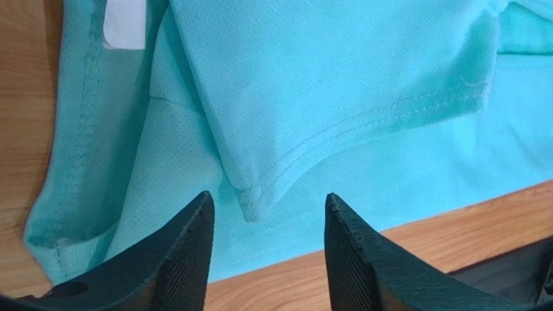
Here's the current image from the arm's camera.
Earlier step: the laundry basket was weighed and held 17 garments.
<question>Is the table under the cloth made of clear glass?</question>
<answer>No, the surface under it looks like brown wood.</answer>
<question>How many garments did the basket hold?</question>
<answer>17 garments</answer>
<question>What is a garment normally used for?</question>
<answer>Wearing on the body.</answer>
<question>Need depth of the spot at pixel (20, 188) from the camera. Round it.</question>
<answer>Around 6 in</answer>
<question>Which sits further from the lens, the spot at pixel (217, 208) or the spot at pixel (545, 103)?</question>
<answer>The spot at pixel (545, 103)</answer>
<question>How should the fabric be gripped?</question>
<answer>Pinch a folded edge gently.</answer>
